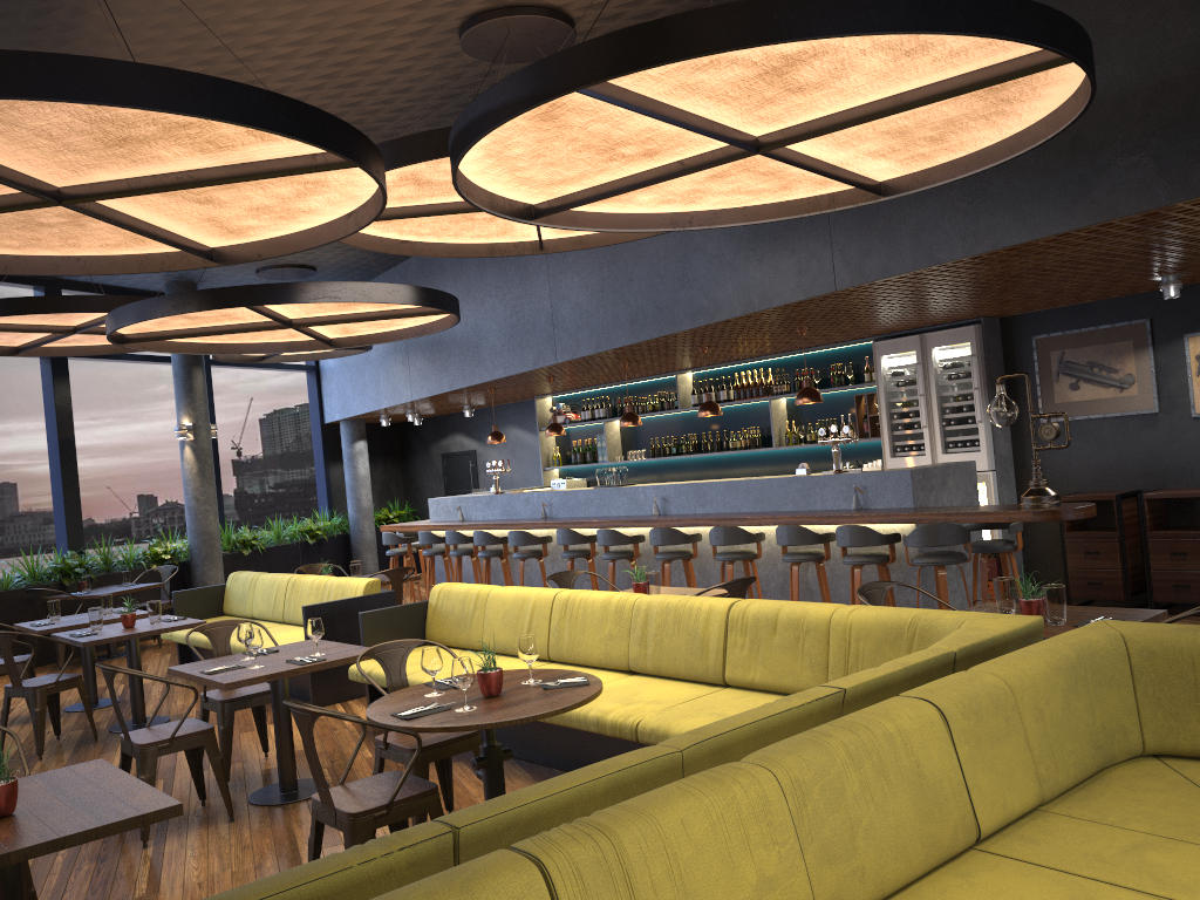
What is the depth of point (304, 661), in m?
5.74
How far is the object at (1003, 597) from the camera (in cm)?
515.5
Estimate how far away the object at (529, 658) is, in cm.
463.1
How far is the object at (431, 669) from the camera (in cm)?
456.3
